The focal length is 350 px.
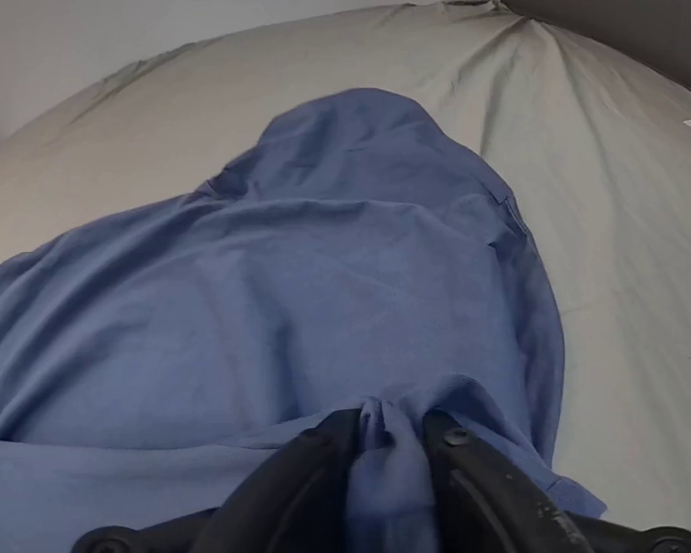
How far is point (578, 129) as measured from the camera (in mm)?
280

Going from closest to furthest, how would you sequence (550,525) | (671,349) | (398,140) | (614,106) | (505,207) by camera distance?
(550,525) < (671,349) < (505,207) < (398,140) < (614,106)

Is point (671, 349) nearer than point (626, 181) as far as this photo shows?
Yes

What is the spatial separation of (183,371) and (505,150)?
0.963 feet

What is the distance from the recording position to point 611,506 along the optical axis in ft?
0.326

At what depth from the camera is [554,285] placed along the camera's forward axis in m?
0.178

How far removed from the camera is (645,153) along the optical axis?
0.245m

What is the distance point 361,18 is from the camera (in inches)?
30.16

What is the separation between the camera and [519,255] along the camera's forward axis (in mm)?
183

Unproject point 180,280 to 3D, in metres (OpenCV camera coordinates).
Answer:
(-0.108, 0.003, 0.216)

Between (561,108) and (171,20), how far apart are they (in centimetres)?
116.0

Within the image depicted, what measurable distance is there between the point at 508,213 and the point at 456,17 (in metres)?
0.807

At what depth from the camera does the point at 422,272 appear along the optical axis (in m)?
0.187

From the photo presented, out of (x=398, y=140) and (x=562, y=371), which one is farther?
(x=398, y=140)

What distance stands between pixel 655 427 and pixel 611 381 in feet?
0.114

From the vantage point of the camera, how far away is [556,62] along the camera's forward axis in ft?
1.345

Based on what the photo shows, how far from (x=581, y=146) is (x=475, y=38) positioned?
0.425 m

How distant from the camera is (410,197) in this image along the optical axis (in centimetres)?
22.6

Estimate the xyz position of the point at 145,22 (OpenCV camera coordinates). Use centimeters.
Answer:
(-68.8, -79.4, 83.0)

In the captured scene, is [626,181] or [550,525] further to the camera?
[626,181]

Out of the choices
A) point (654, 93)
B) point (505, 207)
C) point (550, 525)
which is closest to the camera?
point (550, 525)

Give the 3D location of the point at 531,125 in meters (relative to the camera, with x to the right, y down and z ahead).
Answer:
(0.181, -0.152, 0.294)

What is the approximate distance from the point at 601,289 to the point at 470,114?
231mm
